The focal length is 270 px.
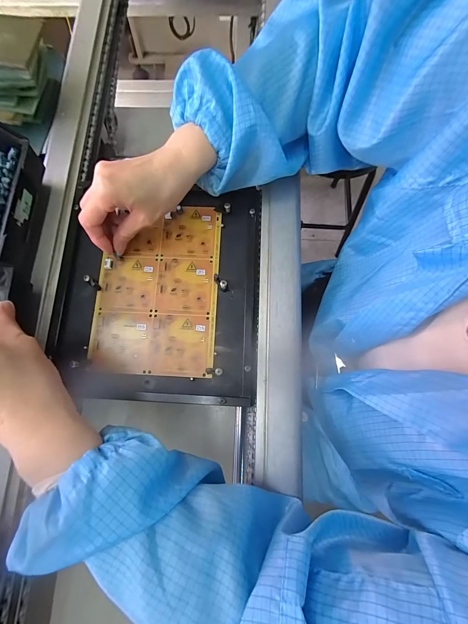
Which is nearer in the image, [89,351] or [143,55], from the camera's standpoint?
[89,351]

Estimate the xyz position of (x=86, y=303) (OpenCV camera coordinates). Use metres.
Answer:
(-0.178, -0.009, 0.317)

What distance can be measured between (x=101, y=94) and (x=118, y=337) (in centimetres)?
37.1

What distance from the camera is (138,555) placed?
0.150 meters

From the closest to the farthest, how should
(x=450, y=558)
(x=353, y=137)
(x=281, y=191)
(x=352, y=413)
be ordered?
(x=450, y=558) < (x=352, y=413) < (x=353, y=137) < (x=281, y=191)

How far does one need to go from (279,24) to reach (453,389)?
14.66 inches

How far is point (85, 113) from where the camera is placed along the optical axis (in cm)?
39.0

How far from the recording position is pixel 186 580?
5.93 inches

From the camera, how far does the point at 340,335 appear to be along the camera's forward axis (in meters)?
0.296

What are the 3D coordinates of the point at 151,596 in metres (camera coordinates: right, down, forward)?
(-0.048, 0.166, 0.144)

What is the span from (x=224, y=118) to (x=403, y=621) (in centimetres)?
37.0

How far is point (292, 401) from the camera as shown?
0.948 ft

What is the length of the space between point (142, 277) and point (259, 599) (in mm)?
303

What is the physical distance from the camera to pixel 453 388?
177 millimetres

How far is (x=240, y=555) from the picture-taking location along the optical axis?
0.167m

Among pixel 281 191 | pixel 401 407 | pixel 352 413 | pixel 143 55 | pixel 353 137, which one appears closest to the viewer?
pixel 401 407

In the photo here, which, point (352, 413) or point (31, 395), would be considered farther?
point (352, 413)

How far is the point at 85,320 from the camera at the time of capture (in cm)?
31.1

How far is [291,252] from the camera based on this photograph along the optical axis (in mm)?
333

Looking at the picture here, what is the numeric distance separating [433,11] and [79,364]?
1.405 feet

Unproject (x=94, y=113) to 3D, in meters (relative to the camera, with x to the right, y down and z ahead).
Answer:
(-0.203, -0.282, 0.404)

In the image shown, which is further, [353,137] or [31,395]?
[353,137]

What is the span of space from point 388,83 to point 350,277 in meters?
0.176
